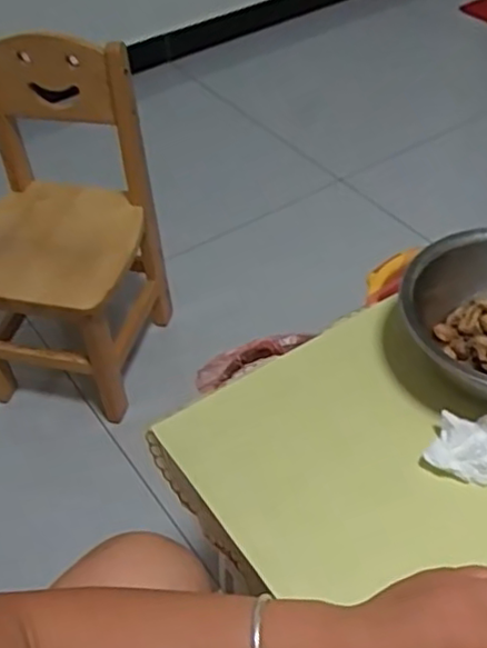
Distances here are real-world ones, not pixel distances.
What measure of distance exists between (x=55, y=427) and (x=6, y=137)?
19.20 inches

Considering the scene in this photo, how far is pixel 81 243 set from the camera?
1.091 meters

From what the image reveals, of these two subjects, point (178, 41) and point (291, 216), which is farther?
point (178, 41)

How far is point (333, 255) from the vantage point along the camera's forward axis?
1.475 meters

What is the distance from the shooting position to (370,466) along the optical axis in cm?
58.1

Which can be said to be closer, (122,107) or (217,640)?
(217,640)

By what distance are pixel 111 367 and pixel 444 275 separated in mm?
600

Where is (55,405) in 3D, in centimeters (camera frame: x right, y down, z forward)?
(-33.1, 14.3, 123.1)

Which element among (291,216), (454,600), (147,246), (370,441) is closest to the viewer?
(454,600)

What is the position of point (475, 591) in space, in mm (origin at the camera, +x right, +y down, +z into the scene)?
(141, 163, 418)

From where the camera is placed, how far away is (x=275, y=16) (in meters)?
2.036

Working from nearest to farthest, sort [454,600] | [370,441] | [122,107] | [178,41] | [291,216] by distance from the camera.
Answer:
[454,600] < [370,441] < [122,107] < [291,216] < [178,41]

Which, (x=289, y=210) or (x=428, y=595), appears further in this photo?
(x=289, y=210)

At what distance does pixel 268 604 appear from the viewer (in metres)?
0.439

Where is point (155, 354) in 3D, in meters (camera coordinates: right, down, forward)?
(-0.172, 0.059, 1.376)

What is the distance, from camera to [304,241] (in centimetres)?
151.0

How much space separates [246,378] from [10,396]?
722 mm

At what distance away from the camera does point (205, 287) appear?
1483mm

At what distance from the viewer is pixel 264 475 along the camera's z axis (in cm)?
57.8

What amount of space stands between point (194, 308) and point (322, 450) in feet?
2.599

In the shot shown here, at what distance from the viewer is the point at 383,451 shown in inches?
23.09

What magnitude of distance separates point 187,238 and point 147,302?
0.245 meters

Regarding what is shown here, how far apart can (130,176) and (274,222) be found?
45.9 centimetres
